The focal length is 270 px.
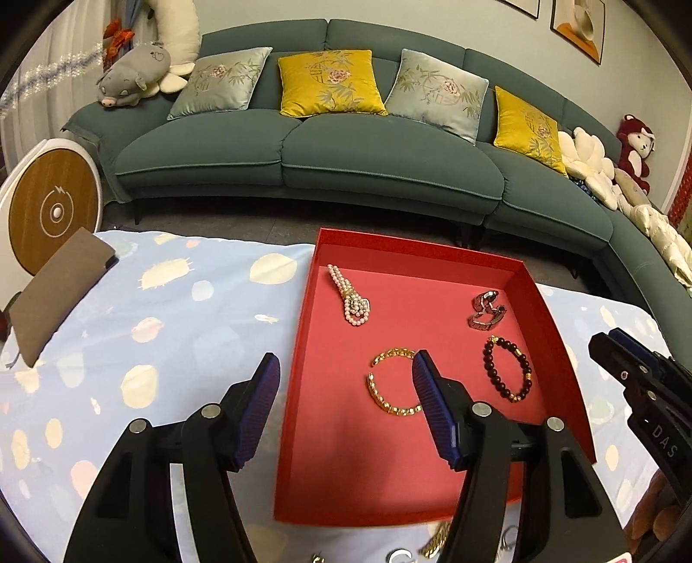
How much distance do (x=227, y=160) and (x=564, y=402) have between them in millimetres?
906

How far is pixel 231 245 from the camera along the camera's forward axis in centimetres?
29.6

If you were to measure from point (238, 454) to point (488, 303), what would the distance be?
0.918 feet

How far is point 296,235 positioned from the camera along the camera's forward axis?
0.956 metres

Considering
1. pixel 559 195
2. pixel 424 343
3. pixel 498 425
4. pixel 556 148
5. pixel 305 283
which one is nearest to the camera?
pixel 498 425

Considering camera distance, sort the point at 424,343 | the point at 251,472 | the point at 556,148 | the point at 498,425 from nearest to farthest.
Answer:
the point at 498,425
the point at 251,472
the point at 424,343
the point at 556,148

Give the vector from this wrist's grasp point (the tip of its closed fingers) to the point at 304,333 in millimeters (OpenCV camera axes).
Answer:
(-33, -2, 74)

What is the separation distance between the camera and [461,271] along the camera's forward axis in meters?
0.284

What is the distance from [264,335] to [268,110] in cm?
102.7

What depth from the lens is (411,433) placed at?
0.179 m

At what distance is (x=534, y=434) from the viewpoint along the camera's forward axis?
0.210 feet

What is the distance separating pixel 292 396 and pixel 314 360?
58mm

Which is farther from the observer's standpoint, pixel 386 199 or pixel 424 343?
pixel 386 199

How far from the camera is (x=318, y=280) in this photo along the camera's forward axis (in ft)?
0.895

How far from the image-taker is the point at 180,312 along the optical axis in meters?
0.225

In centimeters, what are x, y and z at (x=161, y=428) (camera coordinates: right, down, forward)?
(-6.4, 4.7, 6.7)

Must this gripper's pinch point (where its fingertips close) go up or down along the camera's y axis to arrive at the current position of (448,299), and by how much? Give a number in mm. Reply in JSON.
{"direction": "up", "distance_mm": 25}

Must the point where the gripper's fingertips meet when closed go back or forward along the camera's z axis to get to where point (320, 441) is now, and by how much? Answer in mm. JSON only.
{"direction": "forward", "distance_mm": 38}

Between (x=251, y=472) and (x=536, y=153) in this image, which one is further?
(x=536, y=153)

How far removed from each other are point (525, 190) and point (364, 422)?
90.4 centimetres

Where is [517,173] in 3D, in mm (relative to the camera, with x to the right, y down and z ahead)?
(602, -418, 743)

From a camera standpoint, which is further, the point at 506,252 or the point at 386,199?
the point at 506,252

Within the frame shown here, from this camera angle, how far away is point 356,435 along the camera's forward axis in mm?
175

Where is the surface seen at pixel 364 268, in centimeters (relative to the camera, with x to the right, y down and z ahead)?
(1.9, -2.4, 28.6)

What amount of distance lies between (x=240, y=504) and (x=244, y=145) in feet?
2.734

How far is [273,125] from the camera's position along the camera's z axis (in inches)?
29.12

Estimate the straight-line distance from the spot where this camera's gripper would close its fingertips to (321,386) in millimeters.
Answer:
81
